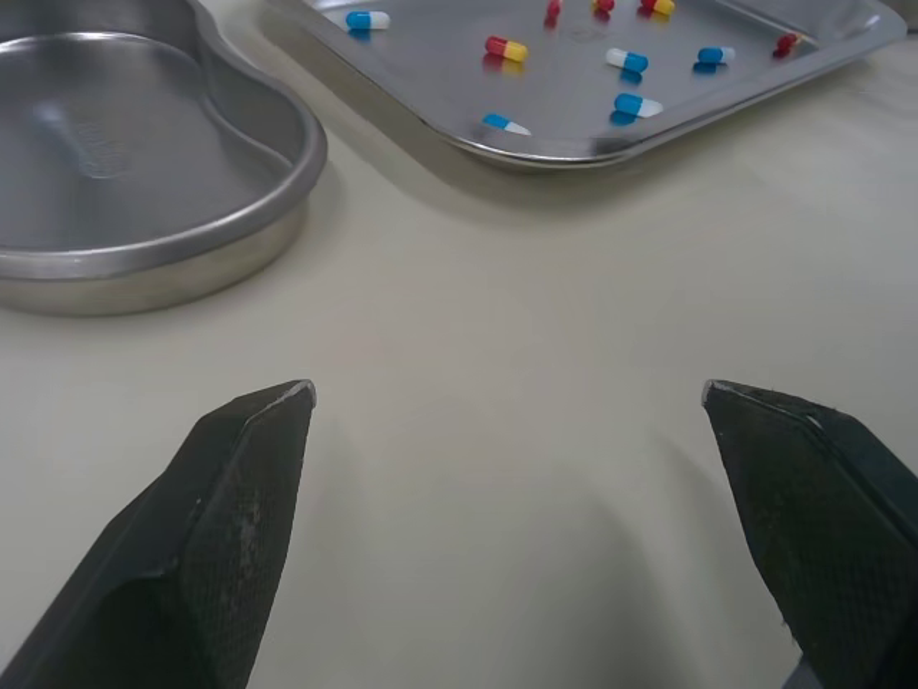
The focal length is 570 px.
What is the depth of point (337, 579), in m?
0.108
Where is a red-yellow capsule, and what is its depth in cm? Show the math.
Position in the image: (504, 49)
Edge pixels: (487, 42), (527, 55)
Size in pixels = √((527 - 487)² + (55 - 42)²) = 42 px
Real size ≈ 1.9 cm
Distance from the camera = focal length · real size / size in pixels = 570 · 1.9 / 42 = 25.8 cm
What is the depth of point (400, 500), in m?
0.121
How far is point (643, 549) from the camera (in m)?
0.121
